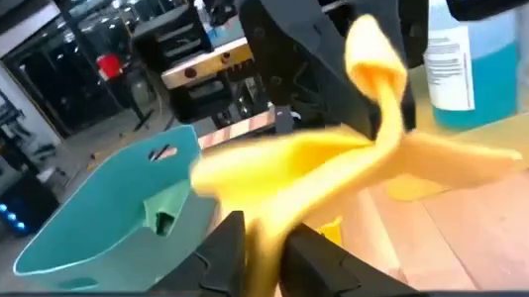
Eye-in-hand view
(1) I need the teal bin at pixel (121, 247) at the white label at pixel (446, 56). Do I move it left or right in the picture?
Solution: right
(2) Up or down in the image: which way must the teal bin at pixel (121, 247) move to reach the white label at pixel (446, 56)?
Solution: up
